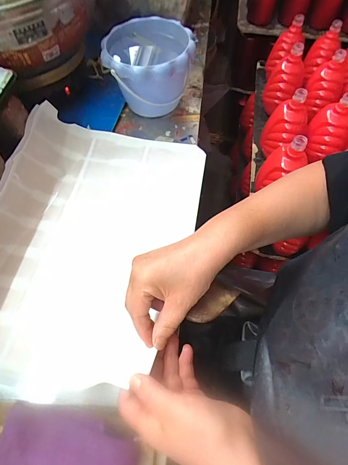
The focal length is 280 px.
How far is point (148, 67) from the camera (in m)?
0.456
